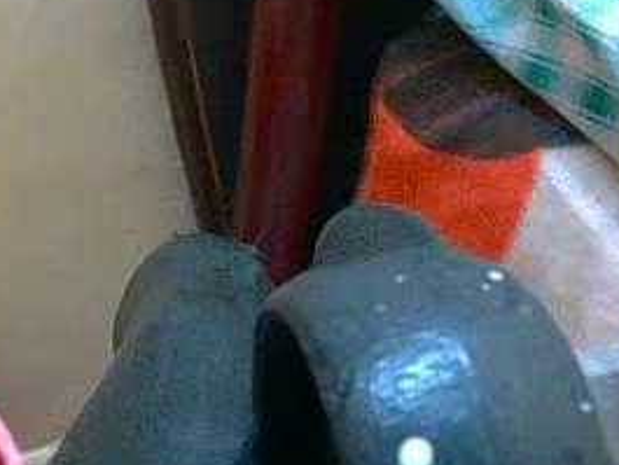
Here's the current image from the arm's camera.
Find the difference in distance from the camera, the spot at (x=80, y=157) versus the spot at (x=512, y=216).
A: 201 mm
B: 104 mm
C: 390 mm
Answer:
A
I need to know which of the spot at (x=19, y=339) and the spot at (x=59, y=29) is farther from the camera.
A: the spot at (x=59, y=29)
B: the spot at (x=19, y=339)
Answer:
B
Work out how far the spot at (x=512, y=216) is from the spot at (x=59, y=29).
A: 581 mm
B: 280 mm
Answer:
B
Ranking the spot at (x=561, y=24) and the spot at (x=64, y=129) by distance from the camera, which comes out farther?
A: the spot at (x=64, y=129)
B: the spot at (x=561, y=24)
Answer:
A
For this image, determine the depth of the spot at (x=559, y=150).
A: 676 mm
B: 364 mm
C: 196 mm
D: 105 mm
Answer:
B
